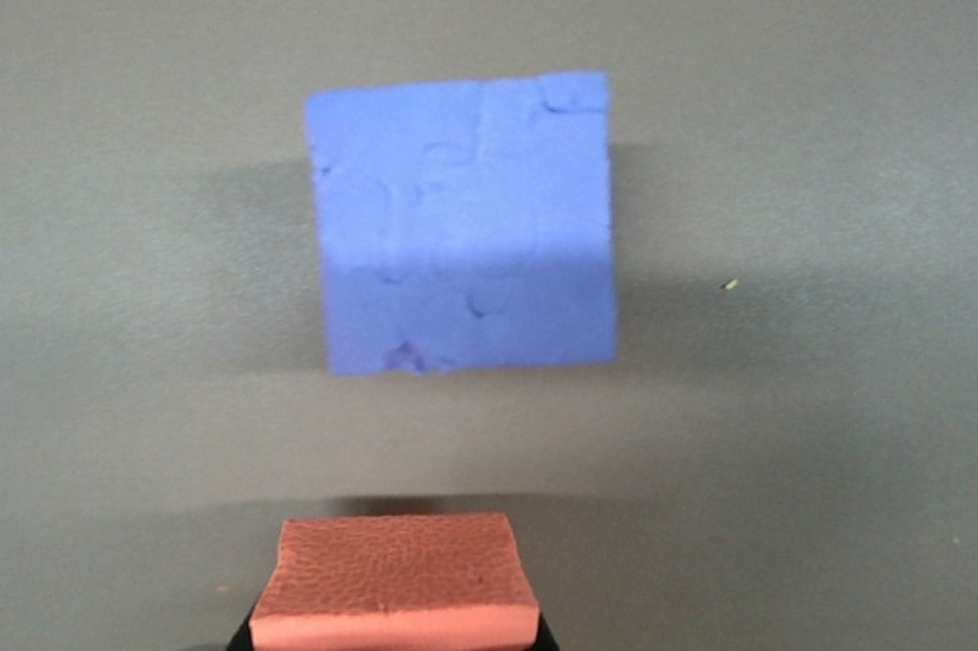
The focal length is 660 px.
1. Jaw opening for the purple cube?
5.9 centimeters
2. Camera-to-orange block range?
12.8 centimeters
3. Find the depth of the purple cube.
13.1 centimeters
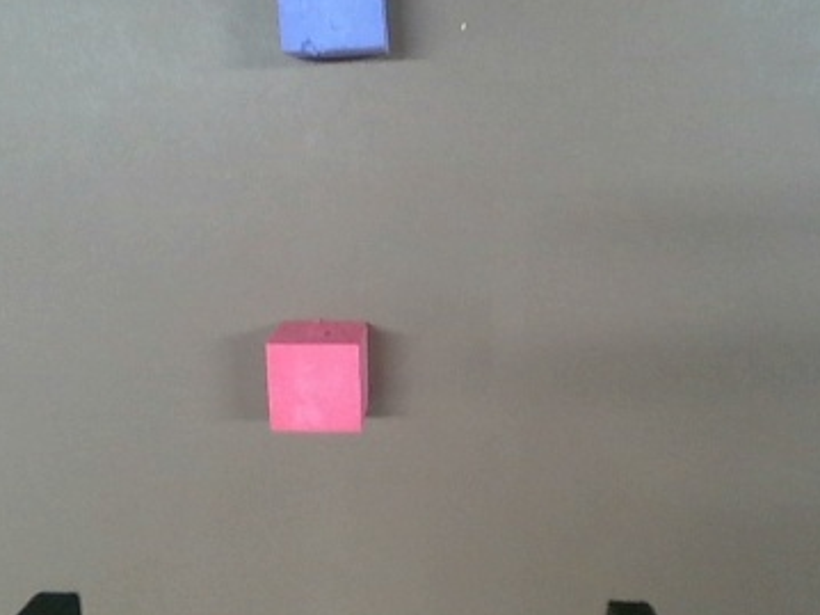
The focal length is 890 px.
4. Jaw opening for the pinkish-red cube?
6.5 centimeters
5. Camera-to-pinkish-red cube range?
56.1 centimeters
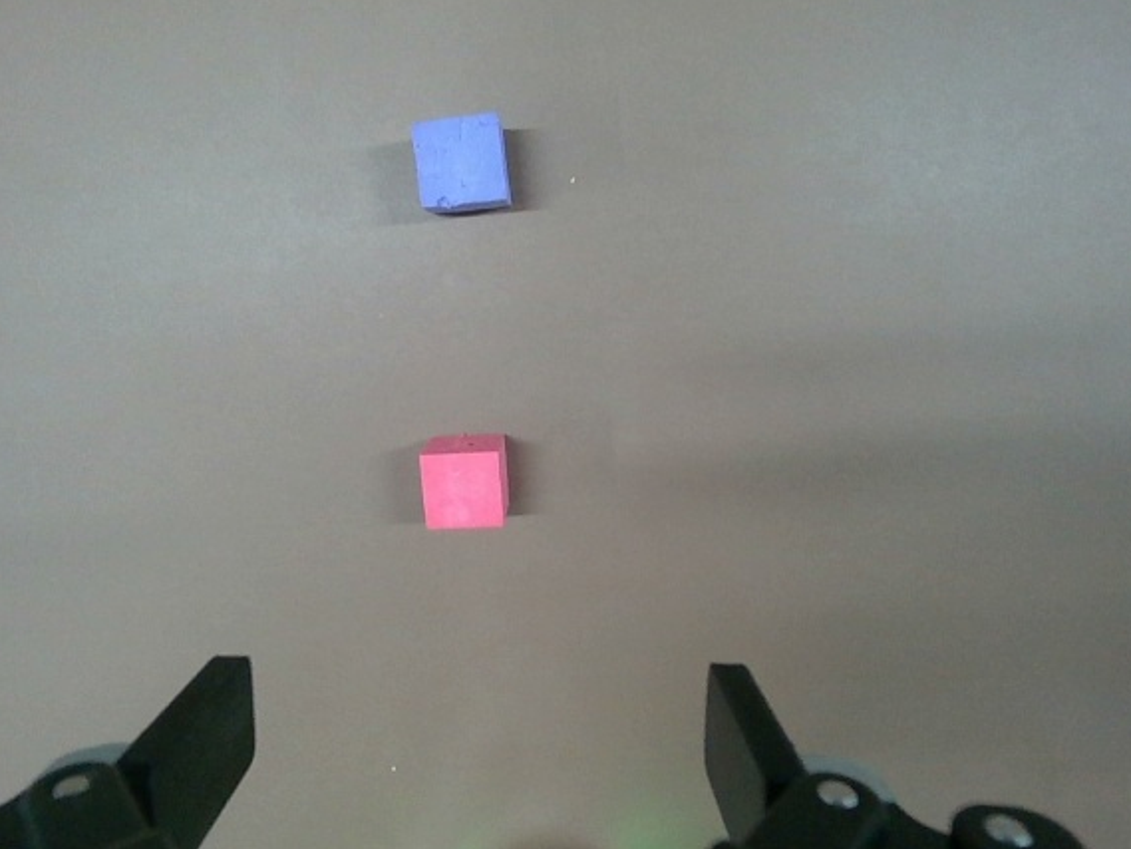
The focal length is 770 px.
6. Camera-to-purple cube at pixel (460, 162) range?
53.1 centimeters
